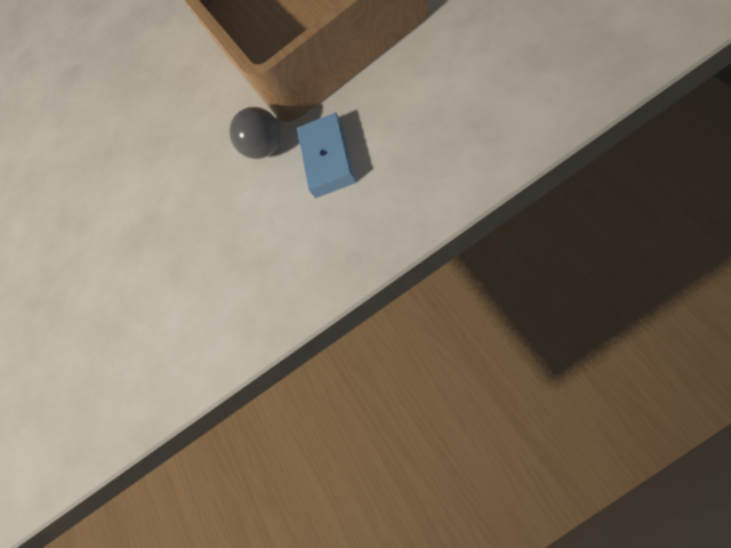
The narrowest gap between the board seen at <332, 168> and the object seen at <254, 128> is 1.3 cm.
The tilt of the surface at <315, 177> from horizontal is 0 deg.
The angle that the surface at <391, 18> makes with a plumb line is 0 deg.
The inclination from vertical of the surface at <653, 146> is 90 deg.
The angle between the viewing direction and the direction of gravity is 30 deg.
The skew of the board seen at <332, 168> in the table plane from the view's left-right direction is 78 deg.
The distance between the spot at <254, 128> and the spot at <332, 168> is 6.8 cm.
